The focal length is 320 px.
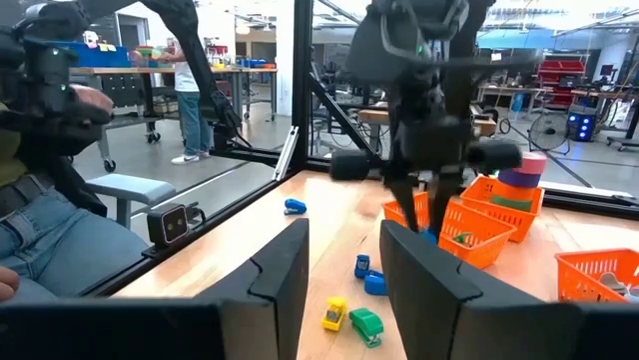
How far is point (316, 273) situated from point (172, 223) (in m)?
0.213

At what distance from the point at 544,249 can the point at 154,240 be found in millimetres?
574

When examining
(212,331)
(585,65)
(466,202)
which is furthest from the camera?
(585,65)

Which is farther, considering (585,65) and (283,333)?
(585,65)

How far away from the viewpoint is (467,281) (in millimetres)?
65

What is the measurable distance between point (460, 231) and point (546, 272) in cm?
12.0

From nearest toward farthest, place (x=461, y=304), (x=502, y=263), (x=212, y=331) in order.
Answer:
(x=212, y=331), (x=461, y=304), (x=502, y=263)

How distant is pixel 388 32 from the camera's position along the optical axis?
269 millimetres

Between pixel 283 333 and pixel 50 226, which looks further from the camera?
pixel 50 226

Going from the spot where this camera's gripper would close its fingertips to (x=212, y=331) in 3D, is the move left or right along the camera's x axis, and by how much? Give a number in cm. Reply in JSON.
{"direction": "left", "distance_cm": 2.2}

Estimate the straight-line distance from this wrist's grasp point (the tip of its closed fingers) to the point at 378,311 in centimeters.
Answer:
27.6

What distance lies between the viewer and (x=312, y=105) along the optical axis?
0.806m

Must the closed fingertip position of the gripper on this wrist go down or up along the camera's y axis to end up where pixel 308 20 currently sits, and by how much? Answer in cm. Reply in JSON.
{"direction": "up", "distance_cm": 37.9}

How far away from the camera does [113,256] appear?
45.9 cm

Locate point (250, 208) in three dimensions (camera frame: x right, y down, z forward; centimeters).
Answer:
(-12.8, 5.0, 59.4)

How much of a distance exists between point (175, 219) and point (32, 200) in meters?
0.223

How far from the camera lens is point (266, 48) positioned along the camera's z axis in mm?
4303

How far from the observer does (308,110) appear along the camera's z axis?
0.794 meters

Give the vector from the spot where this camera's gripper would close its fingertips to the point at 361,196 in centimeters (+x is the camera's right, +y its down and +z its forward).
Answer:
(7.6, 1.2, 55.6)

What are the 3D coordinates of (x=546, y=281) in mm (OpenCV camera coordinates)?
(293, 129, 413)

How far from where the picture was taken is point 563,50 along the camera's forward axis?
12.448ft

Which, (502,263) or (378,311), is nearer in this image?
(378,311)

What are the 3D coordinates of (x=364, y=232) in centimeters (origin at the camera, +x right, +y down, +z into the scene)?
(7.3, 8.2, 52.1)

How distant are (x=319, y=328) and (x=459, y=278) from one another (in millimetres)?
289

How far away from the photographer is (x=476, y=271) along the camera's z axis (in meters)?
0.069

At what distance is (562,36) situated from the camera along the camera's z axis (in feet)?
12.378

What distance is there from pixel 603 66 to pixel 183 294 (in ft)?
16.438
